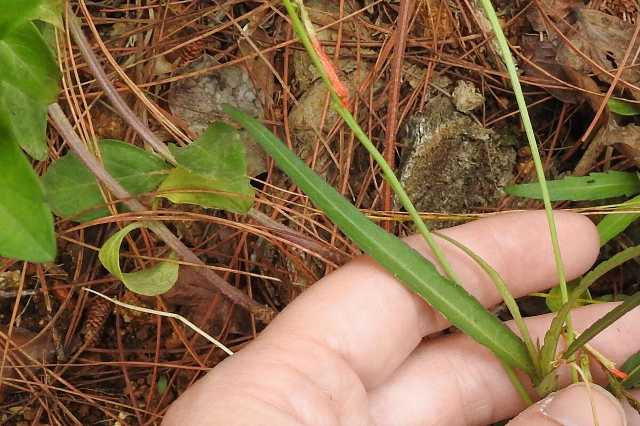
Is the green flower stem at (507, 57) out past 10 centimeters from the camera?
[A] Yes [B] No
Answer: A
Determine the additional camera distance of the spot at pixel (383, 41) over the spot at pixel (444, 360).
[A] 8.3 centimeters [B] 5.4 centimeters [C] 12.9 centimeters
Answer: B
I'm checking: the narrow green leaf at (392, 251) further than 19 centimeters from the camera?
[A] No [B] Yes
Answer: B
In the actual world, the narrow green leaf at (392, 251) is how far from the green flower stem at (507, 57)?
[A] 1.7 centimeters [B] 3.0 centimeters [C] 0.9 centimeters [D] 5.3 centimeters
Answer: D
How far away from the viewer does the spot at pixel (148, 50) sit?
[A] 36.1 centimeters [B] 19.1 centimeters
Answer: A
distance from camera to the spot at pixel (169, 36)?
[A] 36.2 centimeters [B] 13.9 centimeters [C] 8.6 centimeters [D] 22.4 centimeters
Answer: A
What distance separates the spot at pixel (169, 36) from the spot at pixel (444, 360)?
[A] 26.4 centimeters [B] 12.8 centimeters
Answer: B
